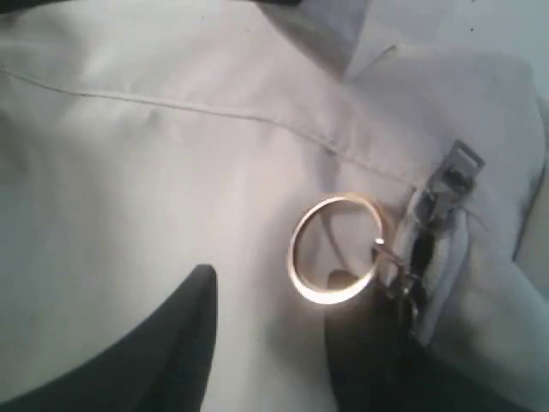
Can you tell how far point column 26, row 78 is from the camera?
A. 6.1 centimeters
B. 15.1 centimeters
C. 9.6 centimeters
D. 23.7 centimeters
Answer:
D.
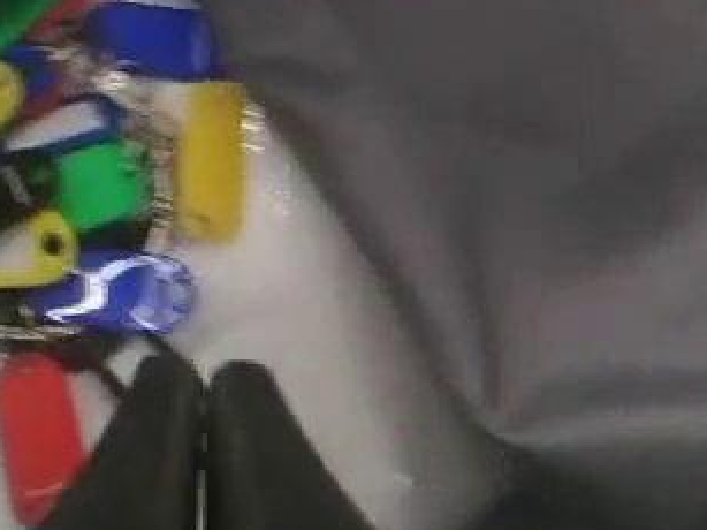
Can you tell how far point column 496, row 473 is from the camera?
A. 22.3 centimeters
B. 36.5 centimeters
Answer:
B.
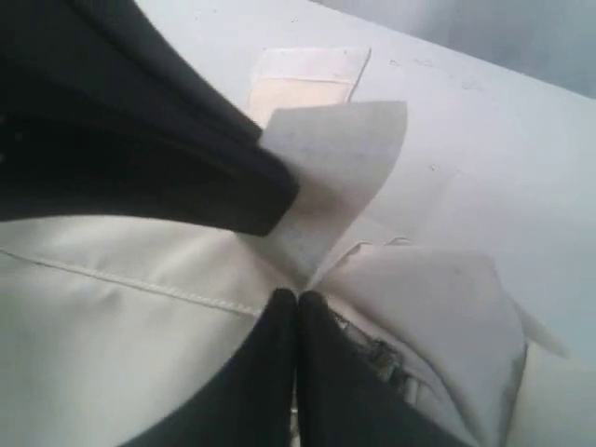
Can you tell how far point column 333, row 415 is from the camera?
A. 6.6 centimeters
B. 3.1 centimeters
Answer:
A.
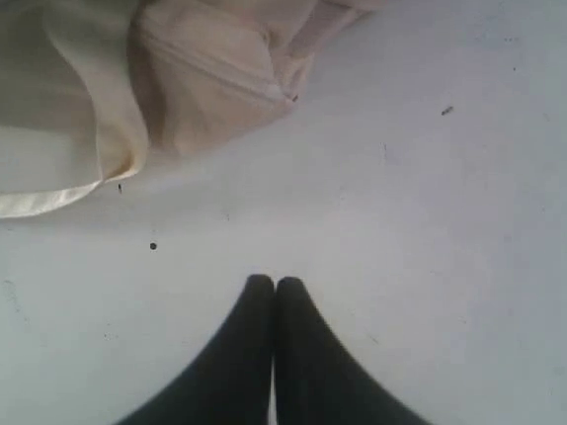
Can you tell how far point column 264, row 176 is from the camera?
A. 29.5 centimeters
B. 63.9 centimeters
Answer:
A.
